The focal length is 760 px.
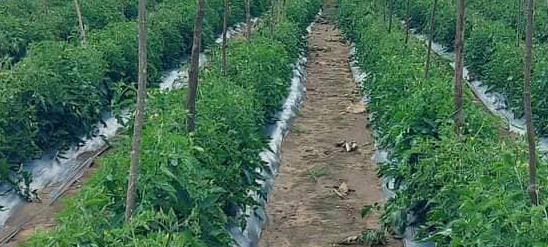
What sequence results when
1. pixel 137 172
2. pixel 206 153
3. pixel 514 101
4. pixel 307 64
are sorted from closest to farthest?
pixel 137 172, pixel 206 153, pixel 514 101, pixel 307 64

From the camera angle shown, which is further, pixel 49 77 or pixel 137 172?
pixel 49 77

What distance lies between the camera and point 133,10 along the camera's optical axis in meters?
21.4

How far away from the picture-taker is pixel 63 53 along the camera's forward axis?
10.1m

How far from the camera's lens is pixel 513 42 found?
43.7 feet

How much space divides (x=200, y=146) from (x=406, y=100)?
2958mm

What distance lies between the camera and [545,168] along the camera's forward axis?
212 inches

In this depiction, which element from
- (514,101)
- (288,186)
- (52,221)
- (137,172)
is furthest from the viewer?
(514,101)

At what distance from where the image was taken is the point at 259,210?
7.75 meters

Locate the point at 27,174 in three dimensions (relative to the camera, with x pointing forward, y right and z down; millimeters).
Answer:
(7781, -2415, 494)

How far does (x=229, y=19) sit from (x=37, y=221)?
49.1ft

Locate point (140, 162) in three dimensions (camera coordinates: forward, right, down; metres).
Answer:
(5.34, -0.91, 0.26)

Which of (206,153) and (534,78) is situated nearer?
(206,153)

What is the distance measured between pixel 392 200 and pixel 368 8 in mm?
16051

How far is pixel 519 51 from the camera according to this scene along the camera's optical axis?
1135cm

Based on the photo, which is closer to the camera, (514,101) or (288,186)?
(288,186)

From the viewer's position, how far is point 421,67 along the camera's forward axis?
10129 mm

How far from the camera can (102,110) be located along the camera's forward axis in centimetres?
1076

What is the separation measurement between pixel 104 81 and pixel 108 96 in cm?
24

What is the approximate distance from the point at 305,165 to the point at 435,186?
130 inches

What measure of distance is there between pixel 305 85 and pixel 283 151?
4752mm

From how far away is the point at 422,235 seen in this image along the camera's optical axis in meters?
6.60

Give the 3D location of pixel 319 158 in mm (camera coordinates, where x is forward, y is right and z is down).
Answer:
(10017, 600, 456)
